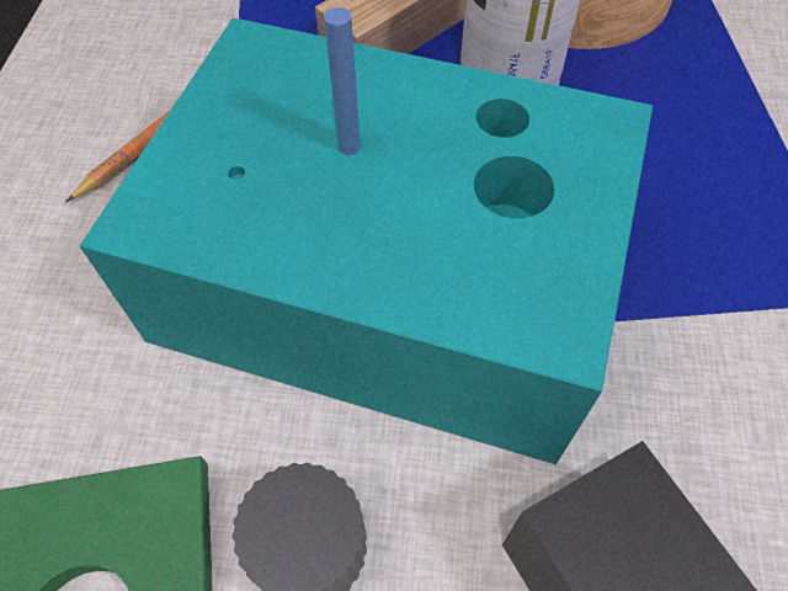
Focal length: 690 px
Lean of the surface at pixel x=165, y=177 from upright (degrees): 90
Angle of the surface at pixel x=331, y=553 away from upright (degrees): 90
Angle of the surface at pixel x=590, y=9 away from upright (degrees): 0
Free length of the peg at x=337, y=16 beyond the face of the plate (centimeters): 5.4
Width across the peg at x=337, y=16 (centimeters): 0.8
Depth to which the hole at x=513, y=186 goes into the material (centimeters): 2.7
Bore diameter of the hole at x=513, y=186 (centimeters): 2.8
